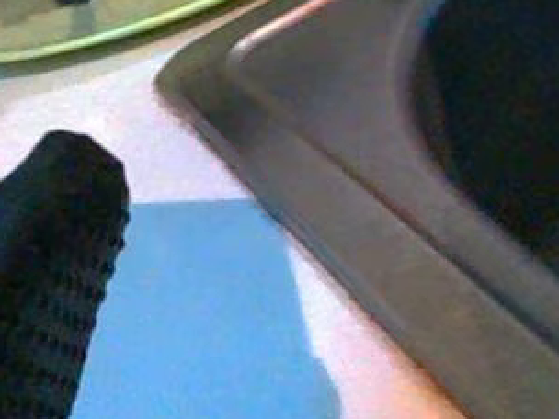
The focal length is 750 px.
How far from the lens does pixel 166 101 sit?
0.243 meters

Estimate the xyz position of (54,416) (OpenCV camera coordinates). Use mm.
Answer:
(-23, 21, 80)

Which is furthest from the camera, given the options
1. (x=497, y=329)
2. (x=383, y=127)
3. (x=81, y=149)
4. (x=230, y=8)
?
(x=230, y=8)

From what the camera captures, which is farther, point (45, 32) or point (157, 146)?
point (45, 32)

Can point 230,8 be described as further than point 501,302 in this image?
Yes

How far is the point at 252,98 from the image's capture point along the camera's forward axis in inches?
8.86

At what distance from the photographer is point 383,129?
7.57 inches

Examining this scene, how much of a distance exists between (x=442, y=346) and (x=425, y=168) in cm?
5.3

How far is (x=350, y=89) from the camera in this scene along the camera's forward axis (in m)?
0.212

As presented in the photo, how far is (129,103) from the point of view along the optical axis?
0.255 metres

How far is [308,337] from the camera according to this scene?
153 mm

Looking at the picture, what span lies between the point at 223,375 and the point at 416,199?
0.184 feet

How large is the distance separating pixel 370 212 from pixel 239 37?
11.3cm

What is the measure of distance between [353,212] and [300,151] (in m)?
0.033

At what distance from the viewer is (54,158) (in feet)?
0.294

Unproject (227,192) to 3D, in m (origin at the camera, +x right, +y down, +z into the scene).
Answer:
(-0.014, -0.005, 0.199)

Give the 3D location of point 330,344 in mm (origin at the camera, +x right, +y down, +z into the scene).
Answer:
(10, 26, 149)

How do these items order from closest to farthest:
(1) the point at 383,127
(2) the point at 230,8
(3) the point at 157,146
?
(1) the point at 383,127 → (3) the point at 157,146 → (2) the point at 230,8

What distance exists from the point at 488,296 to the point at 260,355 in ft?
0.157

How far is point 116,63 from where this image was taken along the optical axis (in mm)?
279

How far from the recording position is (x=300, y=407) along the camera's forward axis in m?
0.143

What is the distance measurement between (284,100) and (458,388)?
0.374 ft
